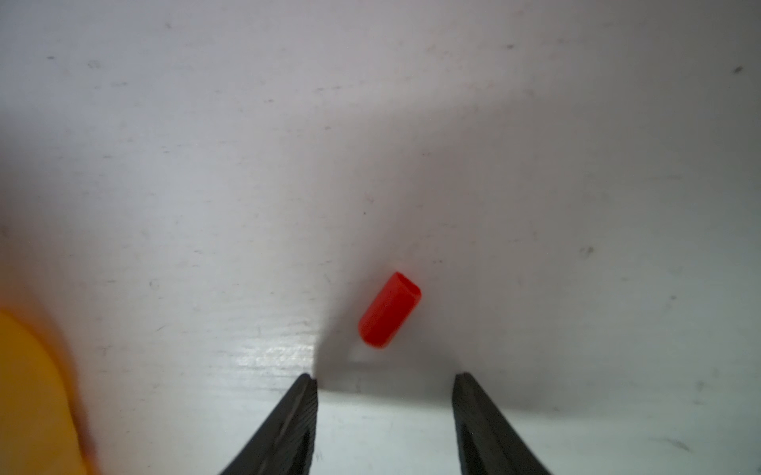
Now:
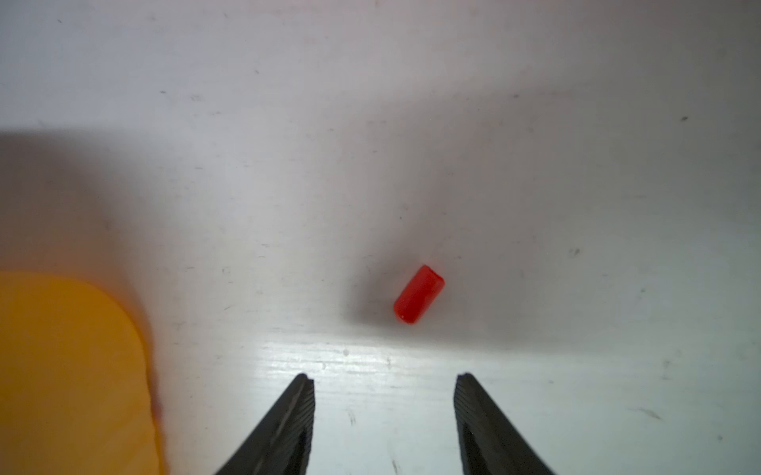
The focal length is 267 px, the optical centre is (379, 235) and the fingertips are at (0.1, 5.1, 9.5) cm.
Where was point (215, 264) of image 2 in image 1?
[139, 276]
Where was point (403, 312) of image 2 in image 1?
[370, 334]
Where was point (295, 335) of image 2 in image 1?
[244, 359]
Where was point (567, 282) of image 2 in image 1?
[577, 289]
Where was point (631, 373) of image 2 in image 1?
[657, 397]
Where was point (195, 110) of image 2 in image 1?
[97, 83]
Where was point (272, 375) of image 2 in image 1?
[221, 405]
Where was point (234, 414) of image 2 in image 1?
[180, 450]
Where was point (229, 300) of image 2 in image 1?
[161, 319]
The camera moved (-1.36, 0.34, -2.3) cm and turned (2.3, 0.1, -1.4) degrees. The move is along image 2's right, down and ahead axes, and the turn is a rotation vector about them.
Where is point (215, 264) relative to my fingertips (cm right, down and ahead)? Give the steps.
Match in image 1: (139, 276)
Lens distortion: small
Corrected for the turn = (139, 276) rotated by (-2.3, -0.1, 1.4) degrees = (136, 281)
Shift in x = 136 − 215 = -79 px
Pixels from centre = 136 − 379 = -243 px
Depth = (focal length × move right − pixels from centre × move ahead) ÷ shift = (267 × (-1.36) − (-243) × (-2.3)) ÷ (-79) = (-363.12 − 558.9) ÷ (-79) = -922.02 ÷ (-79) = 11.7 cm
Right of the camera = (x − centre x) × depth ÷ focal length = (215 − 379) × 11.7 ÷ 267 = -7.2 cm
Down from the camera = (y − centre y) × depth ÷ focal length = (264 − 235) × 11.7 ÷ 267 = 1.3 cm
Offset = (right, down, depth) − fingertips = (-7.2, 1.3, 11.7) − (0.1, 5.1, 9.5) = (-7.3, -3.8, 2.2) cm
Is that point where the fingertips would close? no
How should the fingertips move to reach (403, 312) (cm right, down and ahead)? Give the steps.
Match in image 1: (370, 334)
Lens distortion: small
Corrected for the turn = (370, 334) rotated by (-2.3, -0.1, 1.4) degrees = (367, 346)
Shift in x = 367 − 403 = -36 px
Pixels from centre = 367 − 379 = -12 px
Depth = (focal length × move right − pixels from centre × move ahead) ÷ shift = (267 × (-1.36) − (-12) × (-2.3)) ÷ (-36) = (-363.12 − 27.6) ÷ (-36) = -390.72 ÷ (-36) = 10.9 cm
Right of the camera ≈ 1.0 cm
Down from the camera ≈ 2.9 cm
Offset = (right, down, depth) − fingertips = (1.0, 2.9, 10.9) − (0.1, 5.1, 9.5) = (0.9, -2.2, 1.4) cm
Is that point where the fingertips would close? no
